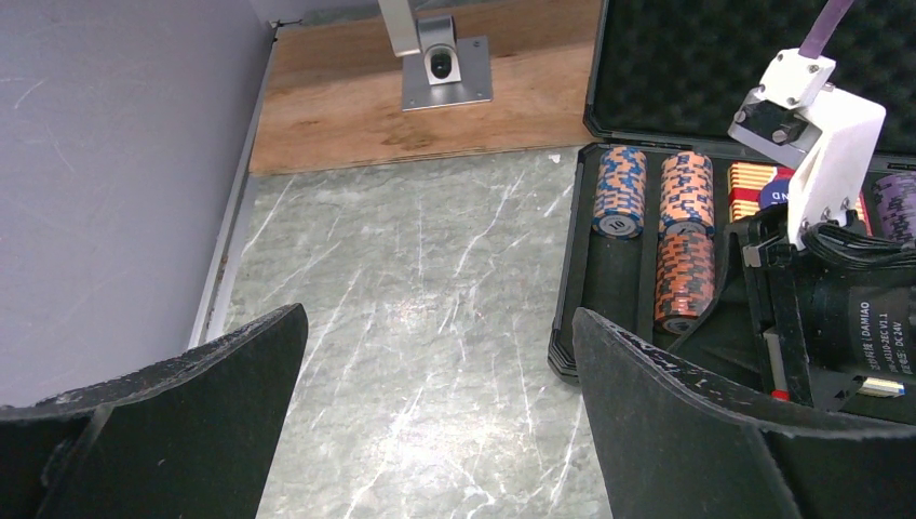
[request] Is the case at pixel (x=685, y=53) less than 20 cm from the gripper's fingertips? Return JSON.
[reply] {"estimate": false}
